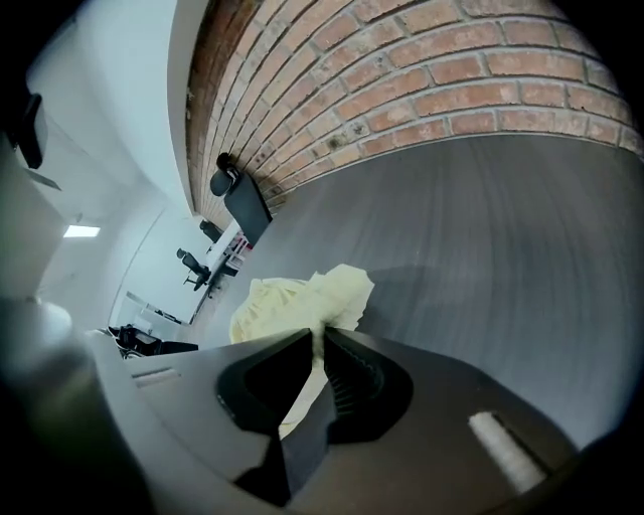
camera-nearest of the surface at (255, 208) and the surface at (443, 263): The surface at (443, 263).
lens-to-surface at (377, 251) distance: 214 millimetres.
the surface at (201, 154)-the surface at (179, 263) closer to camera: The surface at (201, 154).
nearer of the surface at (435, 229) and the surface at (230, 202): The surface at (435, 229).
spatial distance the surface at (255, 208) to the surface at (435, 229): 767 millimetres.
